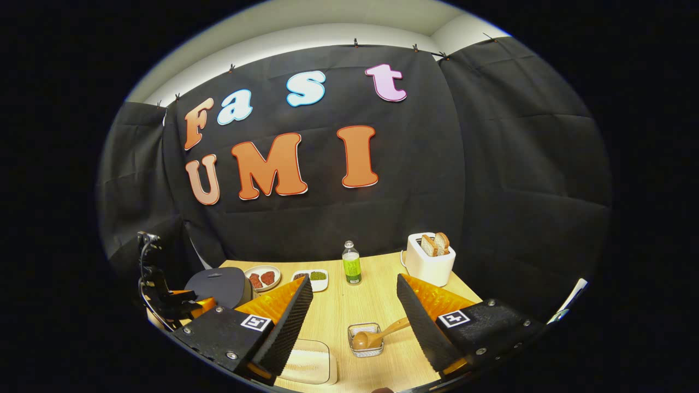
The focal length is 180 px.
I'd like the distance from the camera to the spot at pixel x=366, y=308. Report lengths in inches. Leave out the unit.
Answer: 18.5
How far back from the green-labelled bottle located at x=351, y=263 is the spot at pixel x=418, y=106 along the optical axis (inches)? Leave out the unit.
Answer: 5.6
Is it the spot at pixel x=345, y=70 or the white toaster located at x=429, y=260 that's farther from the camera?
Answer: spot at pixel x=345, y=70
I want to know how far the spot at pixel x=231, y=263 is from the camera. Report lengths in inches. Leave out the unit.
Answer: 31.4
